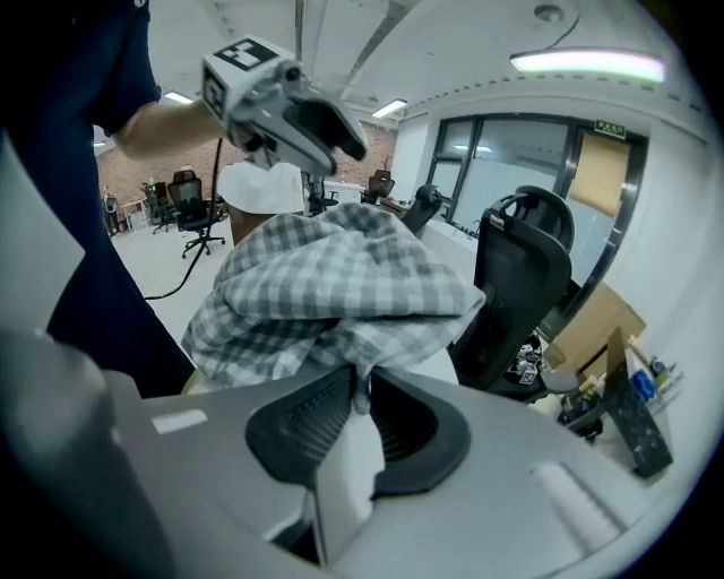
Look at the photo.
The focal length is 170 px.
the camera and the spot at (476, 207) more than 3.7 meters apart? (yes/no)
no
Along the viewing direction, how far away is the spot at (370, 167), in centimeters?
Somewhere near 391.5 centimeters.
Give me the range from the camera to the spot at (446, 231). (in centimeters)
It's about 241.7 centimeters away.
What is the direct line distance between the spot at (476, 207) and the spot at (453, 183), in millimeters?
Close to 749 millimeters.
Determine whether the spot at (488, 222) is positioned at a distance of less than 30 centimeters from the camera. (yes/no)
no
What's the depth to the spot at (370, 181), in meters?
I'd estimate 2.932 meters.
